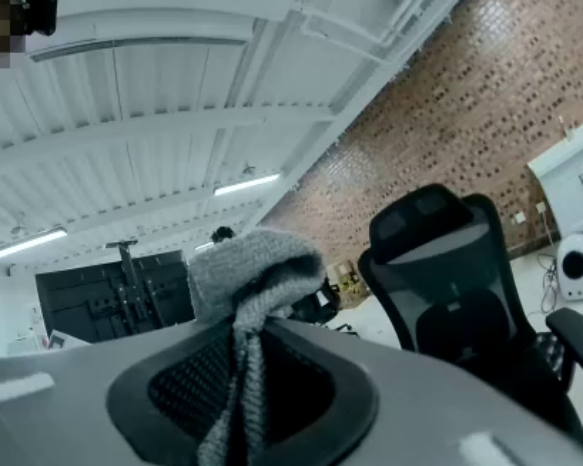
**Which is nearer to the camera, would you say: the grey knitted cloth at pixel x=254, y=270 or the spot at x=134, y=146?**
the grey knitted cloth at pixel x=254, y=270

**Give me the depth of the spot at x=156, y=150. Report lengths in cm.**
194 cm

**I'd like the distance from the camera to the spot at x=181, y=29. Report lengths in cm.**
80 cm

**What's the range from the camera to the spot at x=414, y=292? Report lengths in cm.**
71 cm

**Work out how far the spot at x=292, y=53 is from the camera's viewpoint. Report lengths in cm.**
170 cm

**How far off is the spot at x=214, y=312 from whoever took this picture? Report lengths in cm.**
10 cm

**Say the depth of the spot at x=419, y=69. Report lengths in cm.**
189 cm

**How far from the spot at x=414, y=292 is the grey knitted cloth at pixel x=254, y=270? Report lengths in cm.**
77 cm

